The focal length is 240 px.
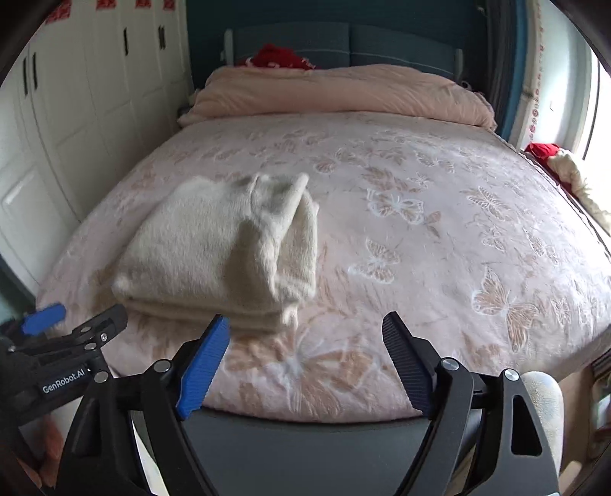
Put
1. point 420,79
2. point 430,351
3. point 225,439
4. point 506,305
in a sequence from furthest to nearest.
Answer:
1. point 420,79
2. point 506,305
3. point 225,439
4. point 430,351

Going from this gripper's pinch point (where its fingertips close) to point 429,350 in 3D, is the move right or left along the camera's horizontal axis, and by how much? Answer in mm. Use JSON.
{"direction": "right", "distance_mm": 48}

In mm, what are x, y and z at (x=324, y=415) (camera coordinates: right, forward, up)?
(17, 191, -155)

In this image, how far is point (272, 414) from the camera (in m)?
0.193

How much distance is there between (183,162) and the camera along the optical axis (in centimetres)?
55.4

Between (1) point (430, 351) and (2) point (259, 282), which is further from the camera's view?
(2) point (259, 282)

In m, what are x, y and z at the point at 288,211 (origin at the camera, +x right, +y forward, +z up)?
(-0.021, 0.264, 0.050)

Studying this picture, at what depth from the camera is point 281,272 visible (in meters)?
0.219

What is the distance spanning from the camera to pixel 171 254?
0.732 feet

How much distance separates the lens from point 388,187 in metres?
0.441

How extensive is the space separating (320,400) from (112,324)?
189 mm

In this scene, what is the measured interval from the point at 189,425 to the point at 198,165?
0.562 metres

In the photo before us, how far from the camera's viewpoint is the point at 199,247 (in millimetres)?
231

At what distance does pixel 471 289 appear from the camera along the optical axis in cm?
26.1

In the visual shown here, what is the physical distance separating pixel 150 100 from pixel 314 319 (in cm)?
177.3

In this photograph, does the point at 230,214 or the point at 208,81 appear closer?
the point at 230,214

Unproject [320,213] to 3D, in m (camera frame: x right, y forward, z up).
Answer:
(0.022, 0.371, 0.067)

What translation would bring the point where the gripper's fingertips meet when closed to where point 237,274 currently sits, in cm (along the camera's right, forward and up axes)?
(-6.6, 8.6, 1.9)

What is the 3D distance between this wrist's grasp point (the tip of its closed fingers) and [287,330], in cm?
11.5

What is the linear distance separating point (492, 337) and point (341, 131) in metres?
0.710

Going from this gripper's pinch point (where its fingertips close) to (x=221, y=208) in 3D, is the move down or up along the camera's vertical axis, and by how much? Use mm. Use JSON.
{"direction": "up", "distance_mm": 96}

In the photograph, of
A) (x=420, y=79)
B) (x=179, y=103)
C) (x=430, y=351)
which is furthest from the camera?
(x=179, y=103)

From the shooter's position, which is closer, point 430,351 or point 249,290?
point 430,351

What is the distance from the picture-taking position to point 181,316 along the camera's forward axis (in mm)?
228

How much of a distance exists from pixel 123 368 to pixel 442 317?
15.35 inches

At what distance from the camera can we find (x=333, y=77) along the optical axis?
878 millimetres

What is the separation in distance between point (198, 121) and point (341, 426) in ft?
3.876
